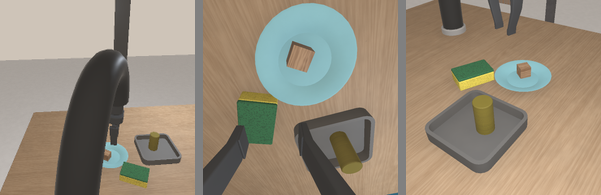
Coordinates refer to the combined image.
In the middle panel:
Should you shift left or right to be lined up with the sponge at column 257, row 116? -> left
Exercise: find the lateral displacement from the fingertips to the tray. Use cm. -> right 16.0 cm
Hey, is the hand aimed at the cube at column 299, row 56 to within about 2 cm? (yes/no) -> no
Q: lateral offset of the cylinder from the end effector's fingertips. Use cm. -> right 12.0 cm
Advance the TCP 12 cm along its approach direction: would it remain short of the cylinder? (yes/no) -> no
